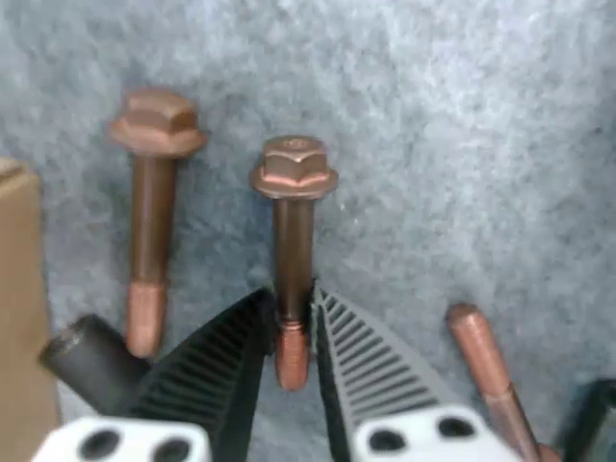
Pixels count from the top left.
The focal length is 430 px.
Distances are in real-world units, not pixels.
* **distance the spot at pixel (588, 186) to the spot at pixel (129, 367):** 127 millimetres
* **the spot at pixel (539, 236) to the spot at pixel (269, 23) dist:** 82 millimetres
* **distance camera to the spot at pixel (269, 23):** 88 millimetres
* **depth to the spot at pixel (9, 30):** 88 millimetres
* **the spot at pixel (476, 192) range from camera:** 104 millimetres
